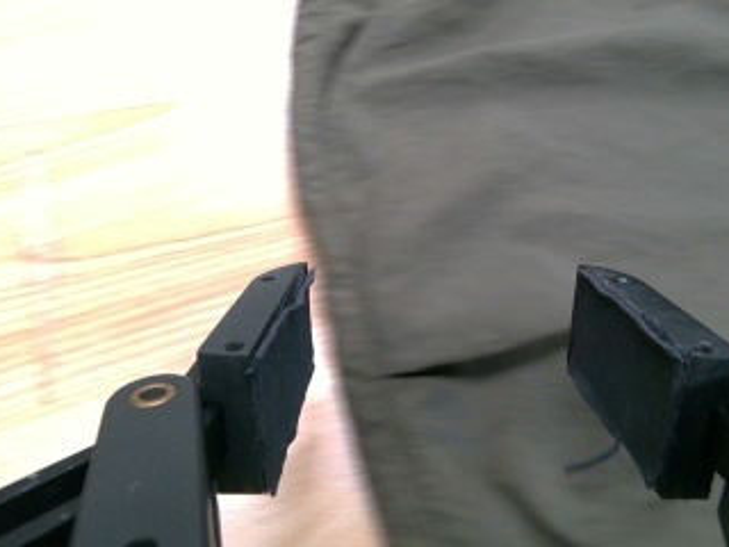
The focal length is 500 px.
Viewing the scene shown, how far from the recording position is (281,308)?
3.38 inches

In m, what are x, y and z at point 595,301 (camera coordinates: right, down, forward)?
(0.043, 0.005, 0.089)

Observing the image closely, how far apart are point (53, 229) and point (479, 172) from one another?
140mm

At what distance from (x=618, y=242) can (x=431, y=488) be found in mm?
101

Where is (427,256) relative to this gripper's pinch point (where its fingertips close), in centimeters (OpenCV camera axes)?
(0.3, -1.3, 4.5)

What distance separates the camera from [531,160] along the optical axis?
0.585 feet

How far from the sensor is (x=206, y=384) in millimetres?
71

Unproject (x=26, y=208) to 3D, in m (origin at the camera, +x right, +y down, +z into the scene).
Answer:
(-0.105, -0.020, 0.161)

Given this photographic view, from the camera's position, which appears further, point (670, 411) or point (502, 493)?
point (502, 493)

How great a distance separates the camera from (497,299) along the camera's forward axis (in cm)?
14.6

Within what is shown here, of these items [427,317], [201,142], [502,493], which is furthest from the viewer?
[201,142]

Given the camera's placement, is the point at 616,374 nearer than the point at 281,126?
Yes

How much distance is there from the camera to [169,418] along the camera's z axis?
0.063 metres

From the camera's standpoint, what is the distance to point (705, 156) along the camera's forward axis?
181mm

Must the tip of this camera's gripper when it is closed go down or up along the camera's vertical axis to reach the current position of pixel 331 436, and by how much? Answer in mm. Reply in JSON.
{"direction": "down", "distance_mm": 34}

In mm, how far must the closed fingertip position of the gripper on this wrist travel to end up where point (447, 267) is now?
43

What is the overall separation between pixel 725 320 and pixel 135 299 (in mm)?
176

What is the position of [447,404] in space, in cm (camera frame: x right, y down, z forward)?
(2.3, 3.5, 13.2)

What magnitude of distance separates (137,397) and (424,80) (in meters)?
0.175

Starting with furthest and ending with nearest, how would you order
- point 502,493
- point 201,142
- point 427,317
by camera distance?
1. point 201,142
2. point 427,317
3. point 502,493

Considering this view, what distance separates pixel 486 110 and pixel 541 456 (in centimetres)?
13.7

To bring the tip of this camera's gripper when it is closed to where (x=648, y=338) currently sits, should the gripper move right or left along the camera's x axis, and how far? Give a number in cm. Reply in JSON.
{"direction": "right", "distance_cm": 2.6}

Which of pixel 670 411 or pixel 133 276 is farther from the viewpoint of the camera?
pixel 133 276

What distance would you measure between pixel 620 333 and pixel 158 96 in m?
0.179

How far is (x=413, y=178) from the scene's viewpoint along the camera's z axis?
0.175 metres

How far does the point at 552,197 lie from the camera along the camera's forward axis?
0.169 metres

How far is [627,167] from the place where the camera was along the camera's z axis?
177 millimetres
